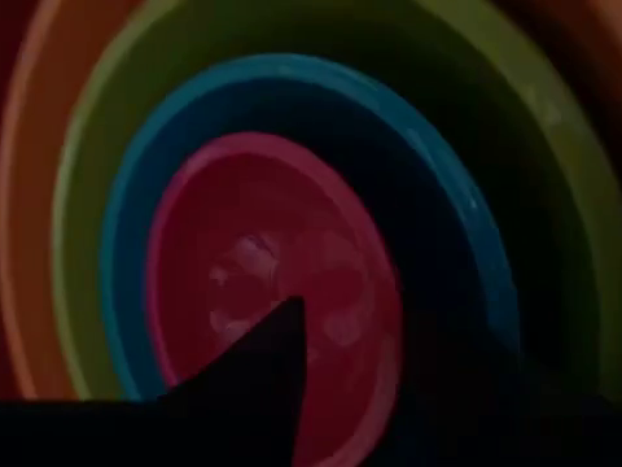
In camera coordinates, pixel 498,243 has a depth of 9.4 cm.
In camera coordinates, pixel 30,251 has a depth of 17.9 cm.
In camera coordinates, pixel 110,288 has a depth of 15.9 cm.
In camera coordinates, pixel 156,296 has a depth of 15.2 cm.
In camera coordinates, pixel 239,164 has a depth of 13.4 cm.
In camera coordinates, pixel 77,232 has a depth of 17.1 cm.
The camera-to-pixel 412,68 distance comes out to 11.3 cm.
